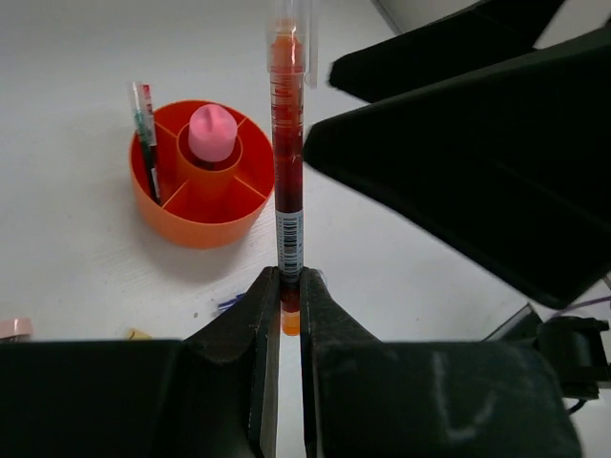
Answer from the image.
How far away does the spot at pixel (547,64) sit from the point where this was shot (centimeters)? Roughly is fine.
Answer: The depth is 8 cm.
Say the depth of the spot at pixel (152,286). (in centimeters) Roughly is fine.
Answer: The depth is 40 cm.
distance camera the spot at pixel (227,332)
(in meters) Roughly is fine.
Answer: Looks like 0.08 m.
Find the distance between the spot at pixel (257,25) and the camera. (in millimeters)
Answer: Depth: 607 mm.
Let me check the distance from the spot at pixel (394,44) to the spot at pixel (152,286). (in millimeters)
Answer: I'd say 343 mm.
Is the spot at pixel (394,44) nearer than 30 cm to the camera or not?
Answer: Yes.
